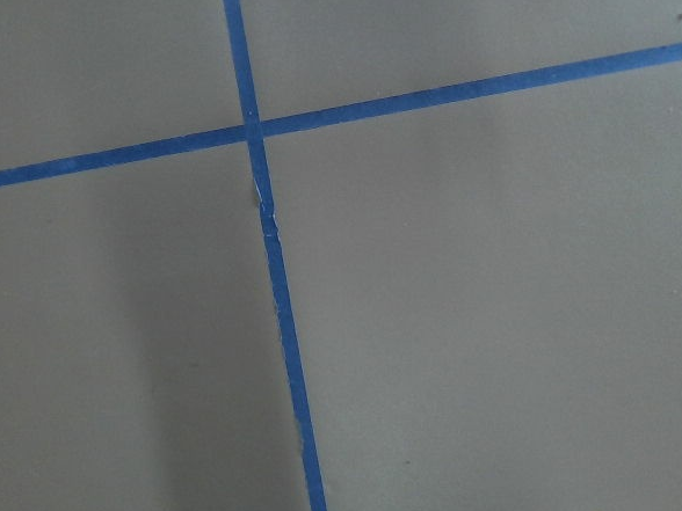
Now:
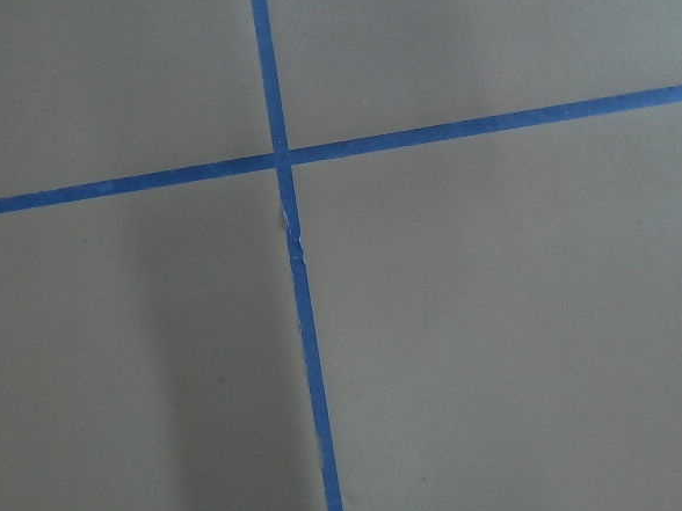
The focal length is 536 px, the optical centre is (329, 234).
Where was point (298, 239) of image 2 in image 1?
[272, 216]
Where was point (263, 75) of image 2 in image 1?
[231, 42]
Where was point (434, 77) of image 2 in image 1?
[413, 40]
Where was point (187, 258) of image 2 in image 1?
[156, 238]
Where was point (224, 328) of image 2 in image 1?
[197, 311]
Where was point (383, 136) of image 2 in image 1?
[359, 104]
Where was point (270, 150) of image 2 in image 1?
[240, 121]
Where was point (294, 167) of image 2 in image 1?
[266, 139]
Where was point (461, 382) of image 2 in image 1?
[445, 362]
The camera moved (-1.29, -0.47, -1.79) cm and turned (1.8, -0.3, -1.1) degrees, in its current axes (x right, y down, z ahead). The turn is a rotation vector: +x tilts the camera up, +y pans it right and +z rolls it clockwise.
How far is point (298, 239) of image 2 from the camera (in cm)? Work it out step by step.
Match in image 1: (272, 216)
Lens distortion: small
Without the rotation = (272, 216) rotated by (-1.8, 0.3, 1.1) degrees = (275, 232)
Parallax in x = 275 − 298 = -23 px
Pixels from centre = 275 − 329 = -54 px
Depth = (focal length × move right − pixels from centre × move ahead) / parallax = (536 × (-1.29) − (-54) × (-1.79)) / (-23) = (-691.44 − 96.66) / (-23) = -788.1 / (-23) = 34.3 cm
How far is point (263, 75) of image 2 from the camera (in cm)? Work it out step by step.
Match in image 1: (231, 42)
Lens distortion: small
Without the rotation = (231, 42) rotated by (-1.8, 0.3, 1.1) degrees = (238, 59)
Parallax in x = 238 − 263 = -25 px
Pixels from centre = 238 − 329 = -91 px
Depth = (focal length × move right − pixels from centre × move ahead) / parallax = (536 × (-1.29) − (-91) × (-1.79)) / (-25) = (-691.44 − 162.89) / (-25) = -854.33 / (-25) = 34.2 cm
